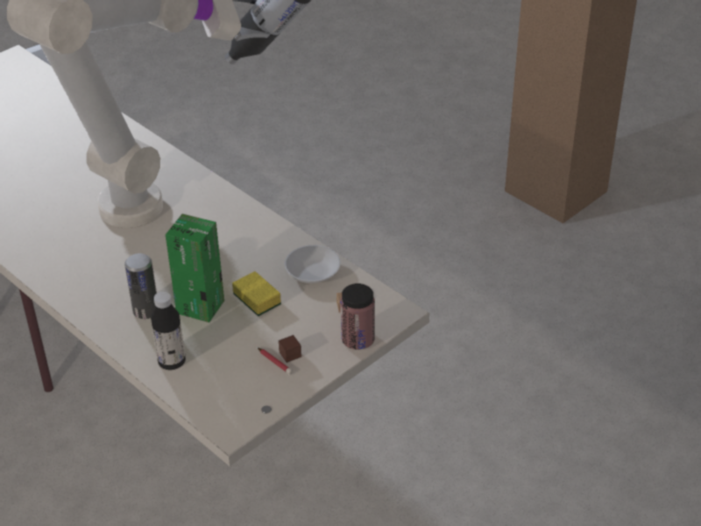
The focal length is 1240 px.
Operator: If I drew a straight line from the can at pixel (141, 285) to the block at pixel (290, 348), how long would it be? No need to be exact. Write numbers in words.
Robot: Thirty-two centimetres
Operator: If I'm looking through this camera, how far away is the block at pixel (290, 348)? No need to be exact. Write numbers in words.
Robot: Two hundred thirty-five centimetres
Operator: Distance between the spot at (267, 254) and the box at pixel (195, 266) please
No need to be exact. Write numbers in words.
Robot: Twenty-eight centimetres
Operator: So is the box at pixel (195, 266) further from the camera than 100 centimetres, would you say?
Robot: Yes
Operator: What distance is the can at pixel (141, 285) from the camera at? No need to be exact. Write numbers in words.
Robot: Two hundred forty centimetres
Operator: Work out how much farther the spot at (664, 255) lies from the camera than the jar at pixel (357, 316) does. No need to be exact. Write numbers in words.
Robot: One hundred seventy-one centimetres
